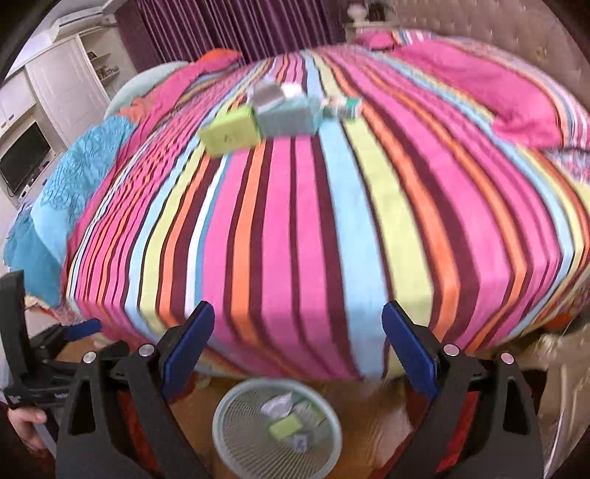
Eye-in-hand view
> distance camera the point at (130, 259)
about 9.9 inches
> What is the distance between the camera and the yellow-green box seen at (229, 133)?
about 11.6 inches
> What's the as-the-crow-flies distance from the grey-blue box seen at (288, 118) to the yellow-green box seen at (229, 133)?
about 3.6 inches
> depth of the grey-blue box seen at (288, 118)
about 10.8 inches
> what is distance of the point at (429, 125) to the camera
about 10.0 inches
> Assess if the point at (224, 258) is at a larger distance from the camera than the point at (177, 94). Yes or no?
no
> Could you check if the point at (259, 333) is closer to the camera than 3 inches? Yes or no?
no
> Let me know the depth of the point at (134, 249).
about 10.1 inches
